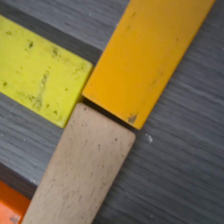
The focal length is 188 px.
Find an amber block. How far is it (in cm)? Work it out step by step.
Location: (146, 45)
Opposite edges: (124, 12), (187, 48)
Apparent span = sqrt((187 - 124)^2 + (48 - 12)^2) = 73 px
Actual span: about 2.9 cm
Distance = focal length * actual span / apparent span = 188 * 2.9 / 73 = 7.5 cm
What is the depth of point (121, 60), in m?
0.078
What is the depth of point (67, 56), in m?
0.082
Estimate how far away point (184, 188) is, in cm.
9.0
